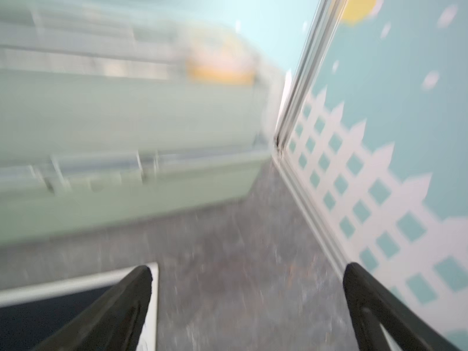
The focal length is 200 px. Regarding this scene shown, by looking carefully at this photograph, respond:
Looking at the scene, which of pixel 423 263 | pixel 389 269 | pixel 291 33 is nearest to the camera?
pixel 423 263

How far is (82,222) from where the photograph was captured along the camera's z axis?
264 millimetres

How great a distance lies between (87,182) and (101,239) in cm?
9.0

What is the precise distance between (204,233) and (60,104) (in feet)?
0.69

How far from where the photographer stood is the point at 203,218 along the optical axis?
0.32 m

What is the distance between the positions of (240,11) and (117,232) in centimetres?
40.7

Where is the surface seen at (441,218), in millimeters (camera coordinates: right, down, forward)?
(243, 47, 214)

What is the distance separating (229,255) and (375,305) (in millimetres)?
228

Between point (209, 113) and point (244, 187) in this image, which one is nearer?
point (209, 113)

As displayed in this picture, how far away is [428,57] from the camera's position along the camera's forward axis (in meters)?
0.22

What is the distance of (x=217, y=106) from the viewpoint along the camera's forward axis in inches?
9.27

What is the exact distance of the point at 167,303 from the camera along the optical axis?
0.759 feet

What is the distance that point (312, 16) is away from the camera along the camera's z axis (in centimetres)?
39.3

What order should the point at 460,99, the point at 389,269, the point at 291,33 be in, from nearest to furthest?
the point at 460,99, the point at 389,269, the point at 291,33

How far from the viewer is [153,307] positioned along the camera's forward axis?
0.23 metres

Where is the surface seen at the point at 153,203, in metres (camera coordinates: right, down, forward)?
(-0.109, 0.035, 0.278)

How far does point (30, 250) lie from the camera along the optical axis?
0.809ft

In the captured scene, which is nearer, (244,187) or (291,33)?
(244,187)

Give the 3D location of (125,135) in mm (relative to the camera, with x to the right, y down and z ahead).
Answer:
(-115, -40, 218)

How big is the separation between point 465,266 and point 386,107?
0.20 metres

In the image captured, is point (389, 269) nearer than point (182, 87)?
No

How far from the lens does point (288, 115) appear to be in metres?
0.47

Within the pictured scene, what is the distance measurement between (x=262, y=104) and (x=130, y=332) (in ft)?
0.81
